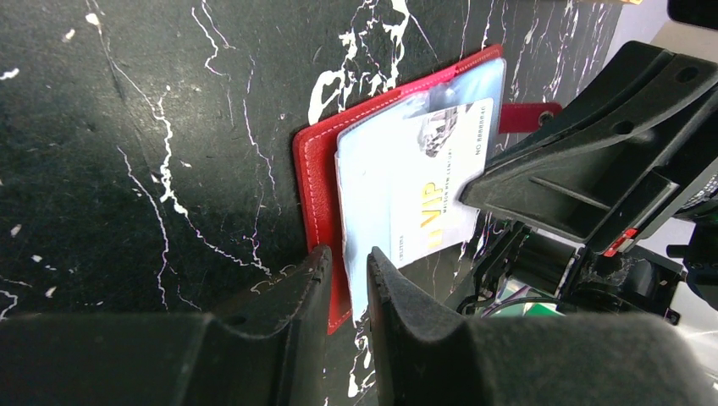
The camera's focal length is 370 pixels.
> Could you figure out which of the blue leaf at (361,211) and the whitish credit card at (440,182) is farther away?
It's the whitish credit card.
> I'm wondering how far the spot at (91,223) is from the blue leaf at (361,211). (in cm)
The distance is about 9.3 cm.
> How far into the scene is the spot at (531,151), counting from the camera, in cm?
Somewhere near 18.6 cm.
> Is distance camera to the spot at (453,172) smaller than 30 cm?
Yes.
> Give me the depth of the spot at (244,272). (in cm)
It's roughly 12.5 cm from the lens.
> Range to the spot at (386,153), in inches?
Looks like 5.9 in.
